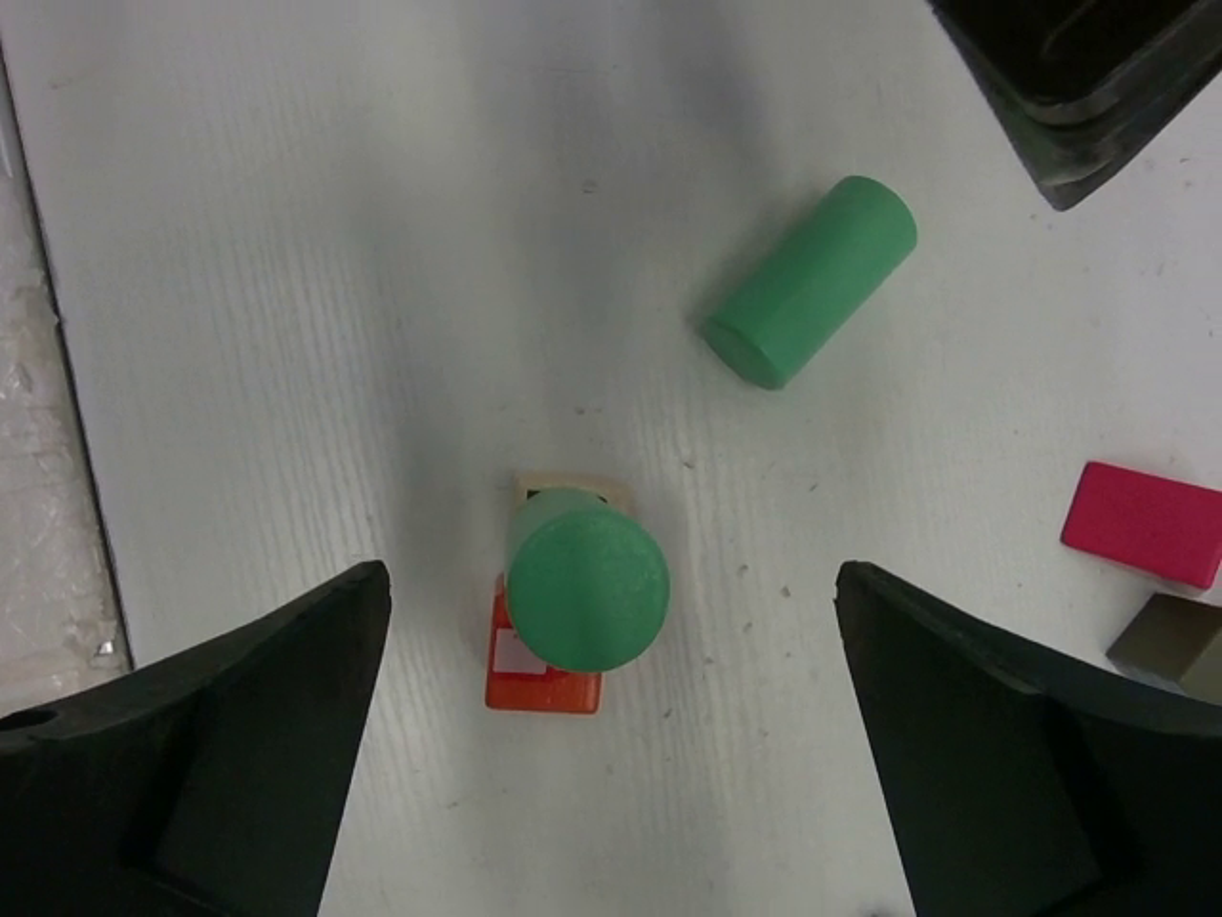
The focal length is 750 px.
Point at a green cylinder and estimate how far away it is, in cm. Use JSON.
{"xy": [829, 266], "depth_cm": 19.9}
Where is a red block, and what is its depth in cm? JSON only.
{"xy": [1152, 524], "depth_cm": 23.0}
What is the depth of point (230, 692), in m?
0.088
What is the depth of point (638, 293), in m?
0.218
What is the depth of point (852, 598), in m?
0.139
